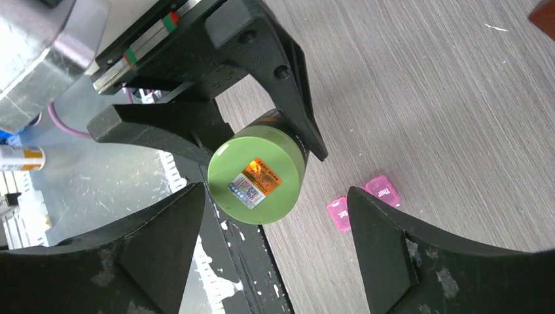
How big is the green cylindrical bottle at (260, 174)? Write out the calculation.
Physical span: about 6.4 cm
Endpoints: (218, 205), (303, 143)
Apparent span = sqrt((303 - 218)^2 + (205 - 143)^2) = 105 px
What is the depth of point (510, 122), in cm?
32.6
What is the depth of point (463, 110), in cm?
34.2
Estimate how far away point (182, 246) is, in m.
0.118
